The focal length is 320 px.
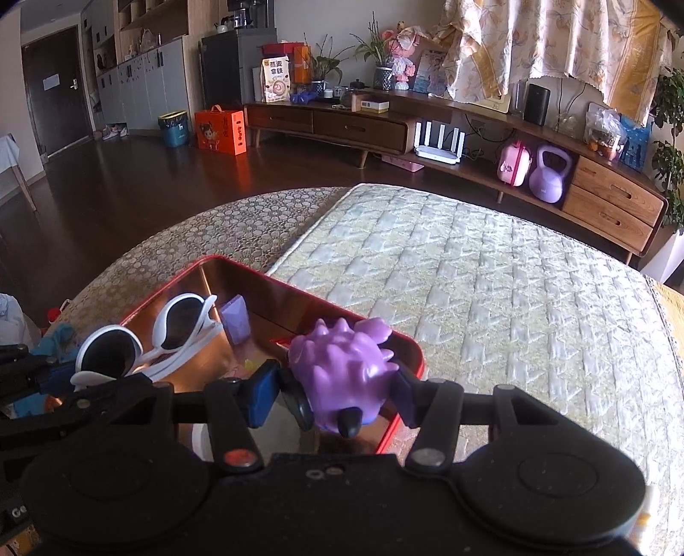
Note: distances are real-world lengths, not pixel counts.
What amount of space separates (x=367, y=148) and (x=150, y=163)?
1695 mm

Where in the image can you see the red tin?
(411, 364)

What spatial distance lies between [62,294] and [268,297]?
54.91 inches

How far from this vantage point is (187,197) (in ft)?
5.093

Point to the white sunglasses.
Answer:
[108,352]

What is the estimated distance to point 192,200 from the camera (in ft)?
4.997

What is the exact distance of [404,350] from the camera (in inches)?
7.15

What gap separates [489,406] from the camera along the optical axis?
79 mm

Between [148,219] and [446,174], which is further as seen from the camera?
[446,174]

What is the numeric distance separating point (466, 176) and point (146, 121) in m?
3.143

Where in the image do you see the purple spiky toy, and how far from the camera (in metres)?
[342, 372], 0.115 metres

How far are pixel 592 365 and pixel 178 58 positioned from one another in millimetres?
3014

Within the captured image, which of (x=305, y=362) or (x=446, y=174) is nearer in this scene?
(x=305, y=362)

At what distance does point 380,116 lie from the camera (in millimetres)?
1456

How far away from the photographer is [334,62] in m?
1.660

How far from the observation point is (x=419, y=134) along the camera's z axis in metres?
1.500

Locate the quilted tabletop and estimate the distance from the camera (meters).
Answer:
[492,278], 0.318 meters

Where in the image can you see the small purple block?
(236,319)

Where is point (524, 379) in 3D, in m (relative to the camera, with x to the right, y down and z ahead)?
(0.158, 0.073, 0.226)

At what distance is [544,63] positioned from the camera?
37.96 inches

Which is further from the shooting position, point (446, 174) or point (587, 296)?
point (446, 174)

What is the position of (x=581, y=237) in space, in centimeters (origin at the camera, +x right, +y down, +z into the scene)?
(119.5, -26.4, 119.1)
